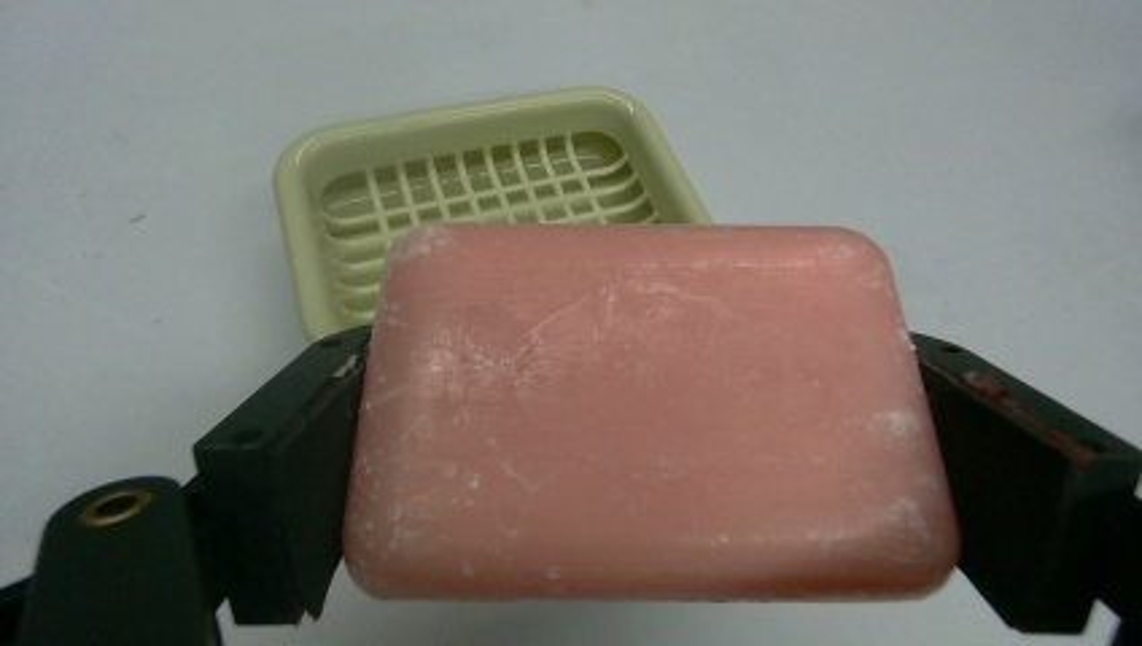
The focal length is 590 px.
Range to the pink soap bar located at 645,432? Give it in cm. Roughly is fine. 7 centimetres
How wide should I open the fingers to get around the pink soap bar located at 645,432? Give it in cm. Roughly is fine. 5 centimetres
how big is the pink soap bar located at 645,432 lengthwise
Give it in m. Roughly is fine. 0.07 metres
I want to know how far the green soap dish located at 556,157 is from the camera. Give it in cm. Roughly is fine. 21 centimetres
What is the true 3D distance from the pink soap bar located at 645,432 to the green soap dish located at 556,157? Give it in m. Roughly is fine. 0.15 metres
